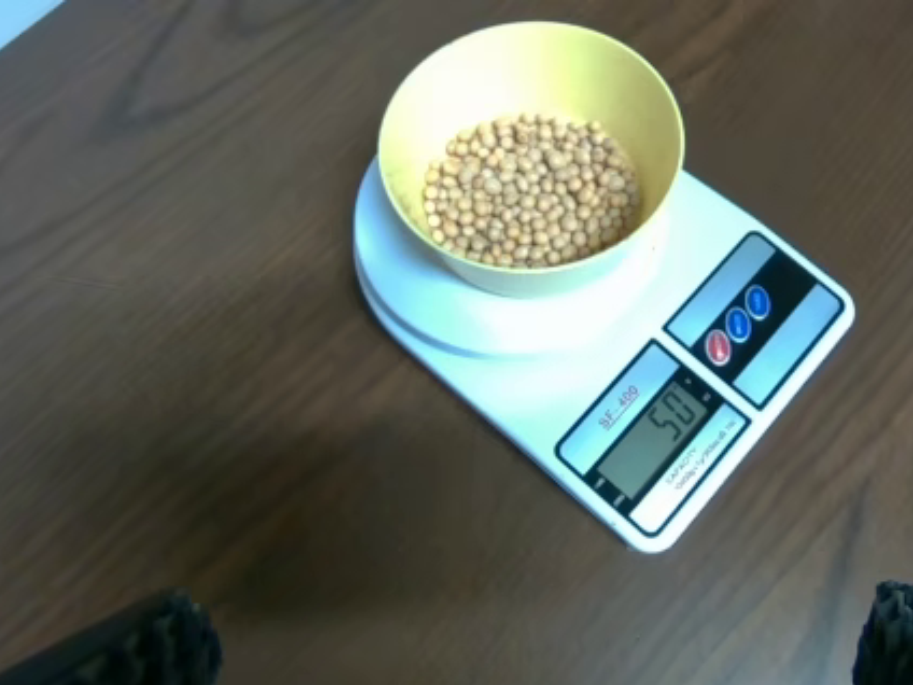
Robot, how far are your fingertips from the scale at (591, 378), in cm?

~20.8 cm

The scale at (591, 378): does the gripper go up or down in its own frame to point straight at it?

down

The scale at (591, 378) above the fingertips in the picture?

yes

